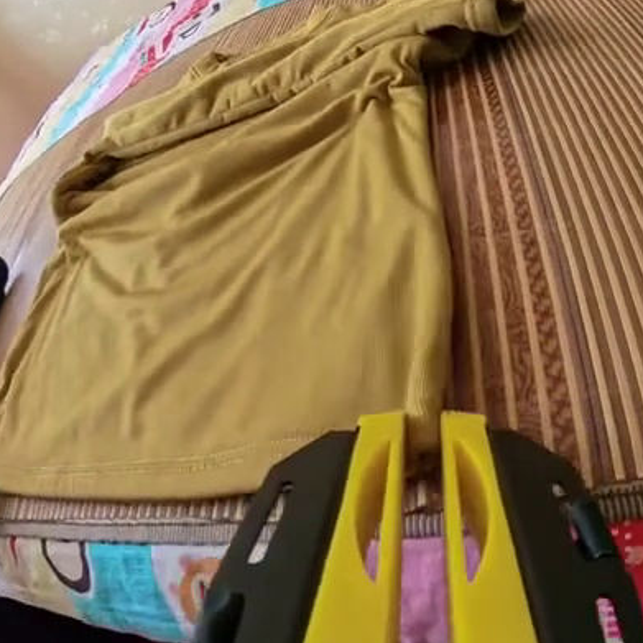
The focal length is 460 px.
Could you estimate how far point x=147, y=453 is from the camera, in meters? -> 0.331 meters
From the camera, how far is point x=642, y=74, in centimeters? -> 33.0 centimeters
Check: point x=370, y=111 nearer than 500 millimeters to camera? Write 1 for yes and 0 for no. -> 1
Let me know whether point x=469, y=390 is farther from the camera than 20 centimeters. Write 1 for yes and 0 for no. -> 1
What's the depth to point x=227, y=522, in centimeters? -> 26.7 centimeters
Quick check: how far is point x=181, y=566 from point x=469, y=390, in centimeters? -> 22.2 centimeters
